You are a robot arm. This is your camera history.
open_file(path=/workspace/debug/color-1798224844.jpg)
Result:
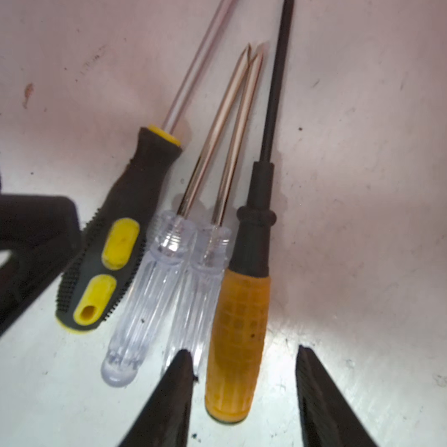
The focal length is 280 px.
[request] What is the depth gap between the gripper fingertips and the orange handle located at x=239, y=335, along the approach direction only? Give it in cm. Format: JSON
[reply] {"value_cm": 1.3}
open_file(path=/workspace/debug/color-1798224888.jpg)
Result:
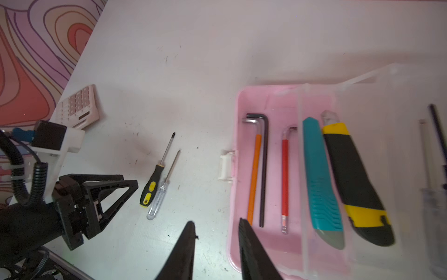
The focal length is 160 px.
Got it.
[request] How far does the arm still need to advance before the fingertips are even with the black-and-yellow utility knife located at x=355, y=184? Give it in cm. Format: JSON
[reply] {"value_cm": 8.6}
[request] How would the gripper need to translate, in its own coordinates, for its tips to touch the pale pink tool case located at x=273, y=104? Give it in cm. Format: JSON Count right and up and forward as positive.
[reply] {"right_cm": 12.1, "up_cm": 0.6, "forward_cm": 24.8}
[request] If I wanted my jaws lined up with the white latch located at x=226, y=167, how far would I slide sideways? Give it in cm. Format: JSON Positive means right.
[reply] {"right_cm": 2.5}
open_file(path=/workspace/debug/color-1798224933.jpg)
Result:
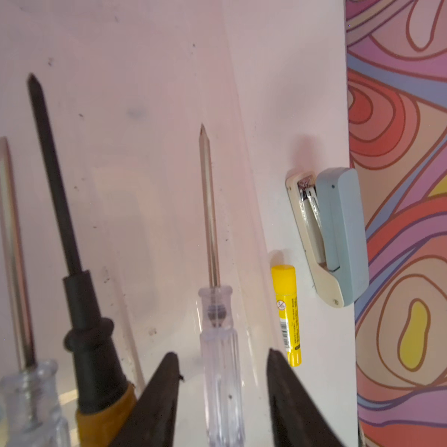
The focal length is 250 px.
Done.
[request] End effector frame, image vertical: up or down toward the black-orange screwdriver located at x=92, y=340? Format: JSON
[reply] {"value": "up"}
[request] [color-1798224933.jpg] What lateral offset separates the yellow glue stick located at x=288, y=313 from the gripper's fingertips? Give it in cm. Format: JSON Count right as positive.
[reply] {"right_cm": 7.4}
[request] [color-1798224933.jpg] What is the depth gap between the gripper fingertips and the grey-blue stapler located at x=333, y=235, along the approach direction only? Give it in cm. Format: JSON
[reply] {"value_cm": 16.7}
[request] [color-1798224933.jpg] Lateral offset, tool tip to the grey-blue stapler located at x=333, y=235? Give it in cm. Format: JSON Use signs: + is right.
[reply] {"right_cm": 12.4}
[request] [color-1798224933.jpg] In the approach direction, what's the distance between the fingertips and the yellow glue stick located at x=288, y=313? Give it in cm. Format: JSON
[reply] {"value_cm": 13.2}
